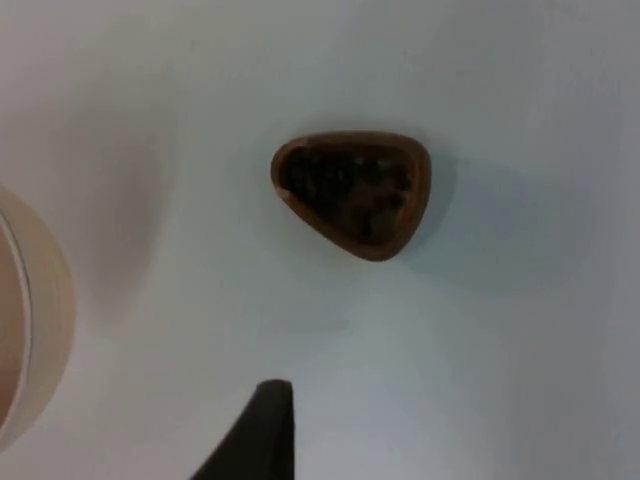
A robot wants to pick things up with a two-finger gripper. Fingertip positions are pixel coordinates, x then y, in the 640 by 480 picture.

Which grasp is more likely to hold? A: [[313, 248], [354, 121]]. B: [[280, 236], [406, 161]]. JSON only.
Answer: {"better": "A", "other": "finger_hits_object"}

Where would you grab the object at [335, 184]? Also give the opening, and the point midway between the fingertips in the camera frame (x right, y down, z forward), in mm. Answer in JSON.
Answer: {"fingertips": [[347, 272], [351, 125]], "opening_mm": 90, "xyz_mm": [19, -36, 371]}

